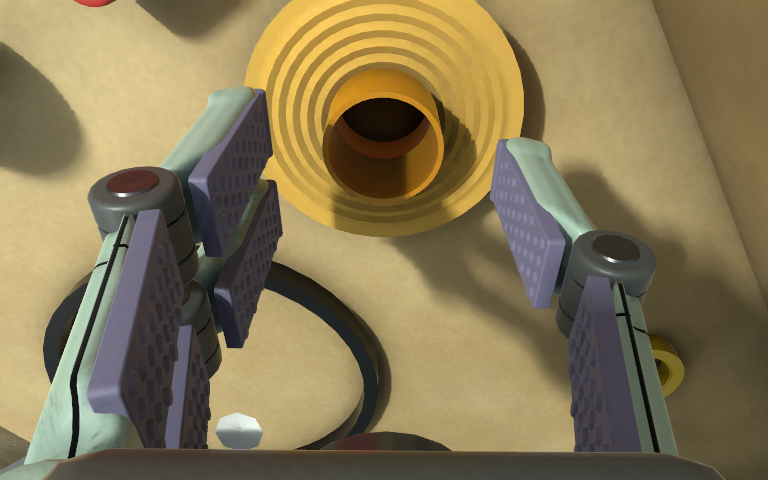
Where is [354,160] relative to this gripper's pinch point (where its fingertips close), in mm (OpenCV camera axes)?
(-10, -17, 49)

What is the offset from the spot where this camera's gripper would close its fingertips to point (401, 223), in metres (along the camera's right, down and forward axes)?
(0.007, 0.004, 0.064)

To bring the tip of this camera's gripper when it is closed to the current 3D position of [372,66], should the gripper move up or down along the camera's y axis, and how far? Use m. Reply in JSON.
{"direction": "up", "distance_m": 0.043}

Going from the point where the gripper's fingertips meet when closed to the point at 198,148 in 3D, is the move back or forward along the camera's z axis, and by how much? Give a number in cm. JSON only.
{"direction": "back", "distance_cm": 3.0}

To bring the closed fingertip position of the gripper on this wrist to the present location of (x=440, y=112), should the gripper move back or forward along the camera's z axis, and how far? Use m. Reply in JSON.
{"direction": "forward", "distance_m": 0.039}

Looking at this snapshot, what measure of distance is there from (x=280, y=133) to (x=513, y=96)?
7.7 centimetres

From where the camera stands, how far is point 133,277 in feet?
0.235

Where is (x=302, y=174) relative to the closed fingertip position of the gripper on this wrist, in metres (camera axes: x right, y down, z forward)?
(-0.029, -0.012, 0.052)

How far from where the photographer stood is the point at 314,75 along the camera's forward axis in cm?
16.5

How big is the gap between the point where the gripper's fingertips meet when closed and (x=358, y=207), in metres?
0.061

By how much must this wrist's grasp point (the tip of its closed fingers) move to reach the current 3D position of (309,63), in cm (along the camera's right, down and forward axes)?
(-2.3, -4.4, 3.0)

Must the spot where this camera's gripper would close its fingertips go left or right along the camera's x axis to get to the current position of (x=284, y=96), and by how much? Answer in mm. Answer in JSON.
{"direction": "left", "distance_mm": 32}

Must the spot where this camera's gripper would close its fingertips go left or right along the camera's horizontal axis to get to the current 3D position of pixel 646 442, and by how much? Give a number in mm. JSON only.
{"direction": "right", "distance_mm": 33}

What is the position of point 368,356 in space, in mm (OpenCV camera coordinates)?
(-7, 56, 254)

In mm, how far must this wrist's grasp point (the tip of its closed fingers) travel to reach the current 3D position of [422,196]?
60

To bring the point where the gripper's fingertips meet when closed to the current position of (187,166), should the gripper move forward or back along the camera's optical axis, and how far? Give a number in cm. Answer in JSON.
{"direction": "back", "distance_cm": 3.2}

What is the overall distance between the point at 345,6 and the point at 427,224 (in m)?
0.081

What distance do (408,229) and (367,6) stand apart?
0.262 ft

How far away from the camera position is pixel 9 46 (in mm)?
181

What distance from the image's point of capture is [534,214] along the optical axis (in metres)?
0.111
